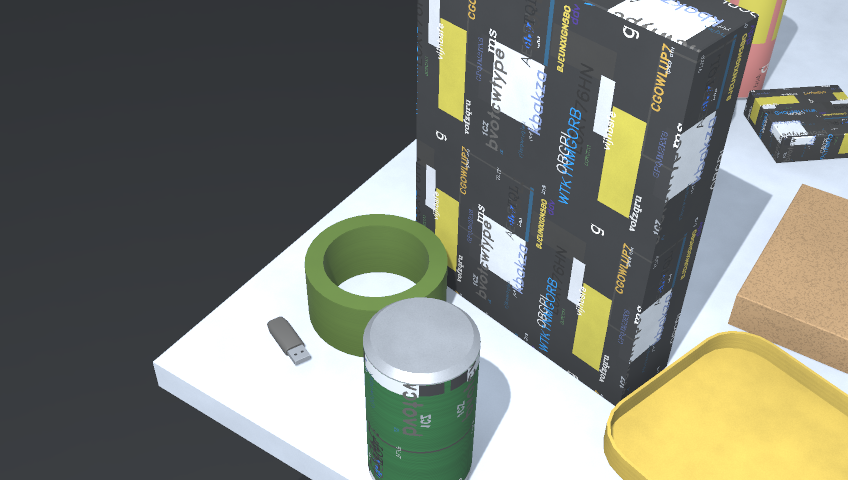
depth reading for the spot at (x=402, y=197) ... 32.8 inches
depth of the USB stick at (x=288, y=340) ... 27.4 inches
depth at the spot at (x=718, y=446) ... 25.1 inches
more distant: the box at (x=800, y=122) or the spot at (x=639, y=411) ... the box at (x=800, y=122)
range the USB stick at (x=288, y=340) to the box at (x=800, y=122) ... 19.7 inches
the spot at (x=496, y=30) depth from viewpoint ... 22.8 inches
